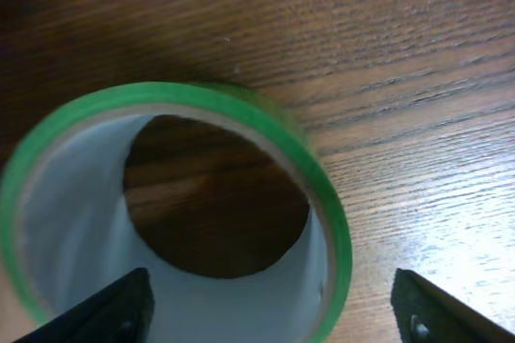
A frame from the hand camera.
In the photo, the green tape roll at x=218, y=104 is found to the left of the gripper.
